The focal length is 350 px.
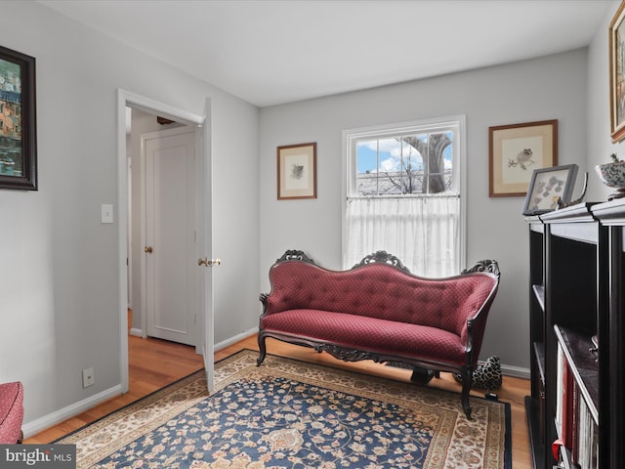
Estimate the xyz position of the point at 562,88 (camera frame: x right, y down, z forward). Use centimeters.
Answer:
(192, -112, 271)

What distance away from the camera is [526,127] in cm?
281

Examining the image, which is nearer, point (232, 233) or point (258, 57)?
point (258, 57)

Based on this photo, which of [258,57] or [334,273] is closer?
[258,57]

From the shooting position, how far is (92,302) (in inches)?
94.6

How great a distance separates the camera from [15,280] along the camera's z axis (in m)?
2.01

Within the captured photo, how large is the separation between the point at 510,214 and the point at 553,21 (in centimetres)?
136

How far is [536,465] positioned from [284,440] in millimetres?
1289

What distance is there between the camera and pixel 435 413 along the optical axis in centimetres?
229

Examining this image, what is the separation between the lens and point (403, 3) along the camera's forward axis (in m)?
2.11

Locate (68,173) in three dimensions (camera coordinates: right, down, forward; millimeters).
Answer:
(-1552, -389, 2252)

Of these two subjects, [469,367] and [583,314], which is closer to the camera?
[583,314]

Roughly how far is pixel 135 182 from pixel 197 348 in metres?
1.97

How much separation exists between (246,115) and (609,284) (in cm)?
369

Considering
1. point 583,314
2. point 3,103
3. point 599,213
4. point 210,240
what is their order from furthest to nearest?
point 210,240 > point 3,103 > point 583,314 > point 599,213

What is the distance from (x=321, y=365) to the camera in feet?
10.1

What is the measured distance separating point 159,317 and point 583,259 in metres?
3.69

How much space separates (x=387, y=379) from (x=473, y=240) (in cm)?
137

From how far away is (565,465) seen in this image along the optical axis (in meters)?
1.16

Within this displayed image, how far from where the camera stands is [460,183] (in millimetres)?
3068

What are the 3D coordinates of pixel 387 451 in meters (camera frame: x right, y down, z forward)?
(0.40, 1.17, 1.90)

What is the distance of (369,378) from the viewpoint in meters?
2.81

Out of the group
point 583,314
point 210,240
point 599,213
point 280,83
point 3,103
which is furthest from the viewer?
point 280,83
